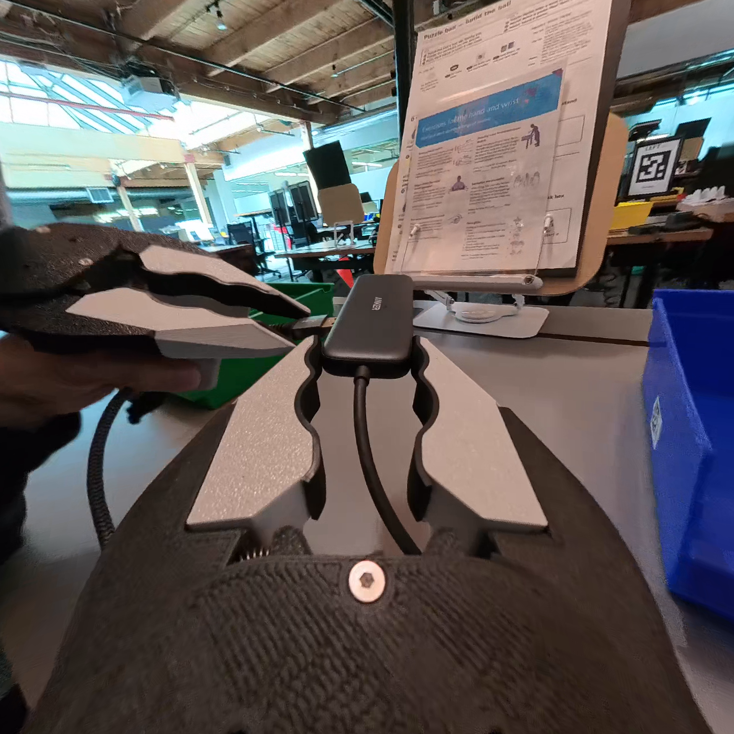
Which sits in front relative to the camera, pixel (4, 111) or pixel (459, 404)? Tell me briefly. Pixel (459, 404) is closest.
Guess how far pixel (604, 325) is from the lens. [centimeters] Tell me briefly. Somewhere near 50 cm.
What is the true 3D distance from pixel (71, 29) to pixel (31, 98) in centimeters? Tell me briefly. Estimated: 124 cm.
does pixel (604, 475) sit further than 10 cm away from the lens
Reply YES or NO. YES
For pixel (72, 472) and pixel (31, 98), whose distance to the camera is larger? Tell me briefly. Farther: pixel (31, 98)
How far away does pixel (71, 29) sit from the point where this was shot in centimeters? Tell me briefly. It's about 370 cm away.
How far does pixel (72, 472) sit from pixel (459, 404) in centimeters? Tell me briefly. That's roughly 43 cm.
